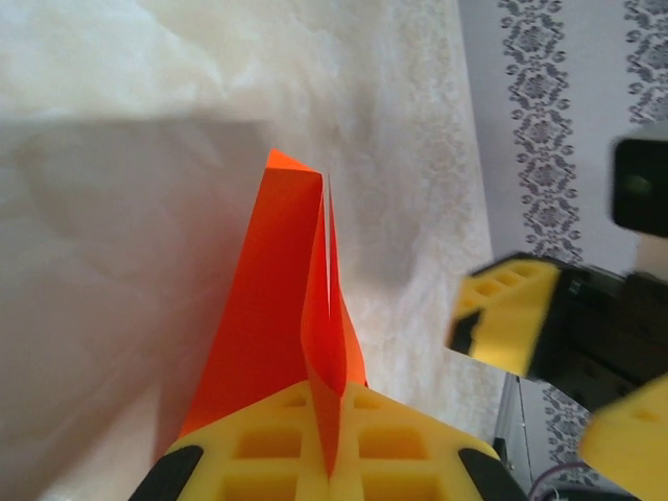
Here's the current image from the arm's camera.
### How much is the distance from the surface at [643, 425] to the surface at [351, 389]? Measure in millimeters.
~87 mm

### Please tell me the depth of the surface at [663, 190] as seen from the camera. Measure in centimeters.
~15.8 cm

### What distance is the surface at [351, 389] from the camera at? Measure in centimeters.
~8.6 cm

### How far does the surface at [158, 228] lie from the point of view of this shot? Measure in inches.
~4.3 in

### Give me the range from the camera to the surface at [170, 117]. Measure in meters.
~0.115 m

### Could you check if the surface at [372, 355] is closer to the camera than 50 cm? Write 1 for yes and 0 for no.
1

